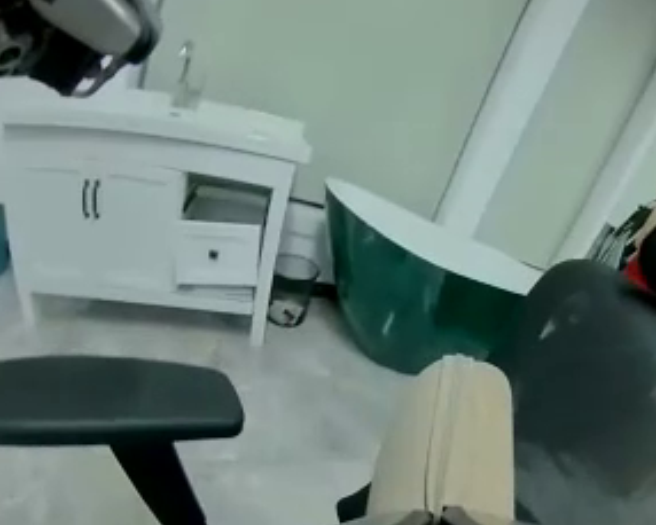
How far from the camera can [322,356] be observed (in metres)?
1.513

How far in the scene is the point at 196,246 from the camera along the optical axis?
1225 mm

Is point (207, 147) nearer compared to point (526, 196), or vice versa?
point (207, 147)

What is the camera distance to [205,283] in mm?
1283

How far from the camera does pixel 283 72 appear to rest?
61.67 inches

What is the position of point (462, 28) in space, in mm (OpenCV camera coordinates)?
(548, -1156, 1500)

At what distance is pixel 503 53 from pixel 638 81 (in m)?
0.986

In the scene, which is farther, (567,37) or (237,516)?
(567,37)

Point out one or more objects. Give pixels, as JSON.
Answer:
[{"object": "case", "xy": [450, 439]}]

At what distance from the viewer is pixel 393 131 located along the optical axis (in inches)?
67.59

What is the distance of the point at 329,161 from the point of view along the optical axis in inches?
69.41

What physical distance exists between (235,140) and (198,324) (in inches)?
30.59

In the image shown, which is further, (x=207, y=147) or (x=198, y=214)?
(x=198, y=214)

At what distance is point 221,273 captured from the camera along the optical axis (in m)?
1.281

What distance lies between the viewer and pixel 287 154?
115.1 cm

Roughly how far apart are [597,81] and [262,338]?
2.245 meters

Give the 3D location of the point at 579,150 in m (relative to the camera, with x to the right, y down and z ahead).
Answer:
(1.444, -0.773, 1.753)

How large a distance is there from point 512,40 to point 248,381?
197.4 centimetres
